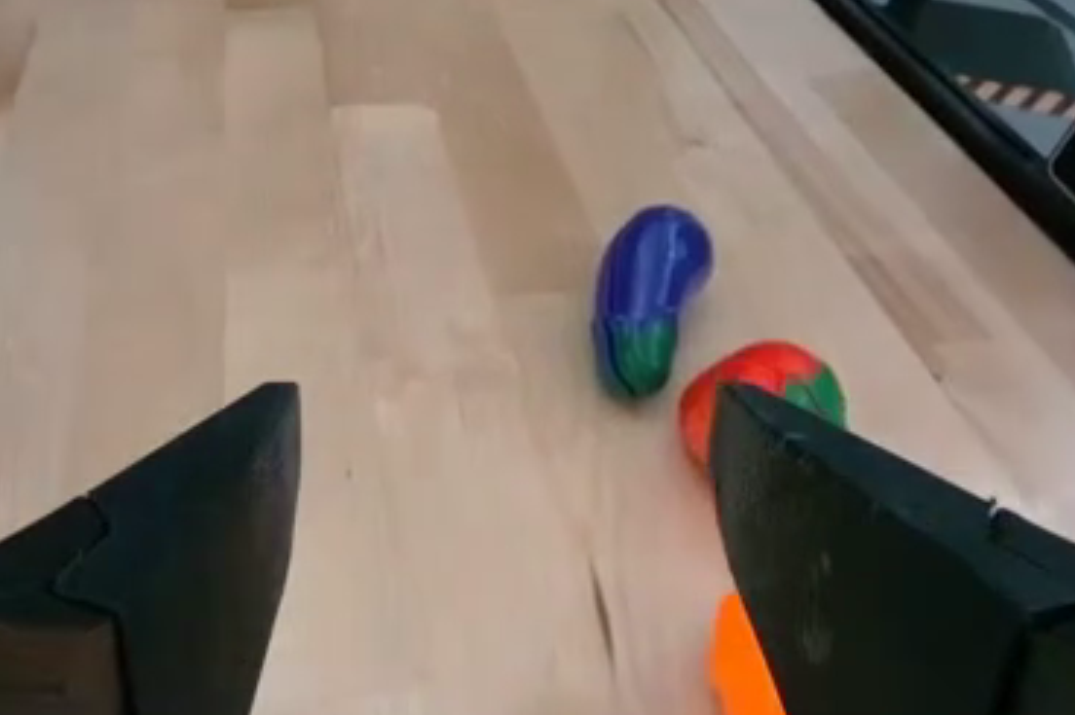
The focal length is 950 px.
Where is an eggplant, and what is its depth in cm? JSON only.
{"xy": [655, 261], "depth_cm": 31.4}
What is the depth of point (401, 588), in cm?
25.4
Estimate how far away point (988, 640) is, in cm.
6.0
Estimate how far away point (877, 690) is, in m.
0.073
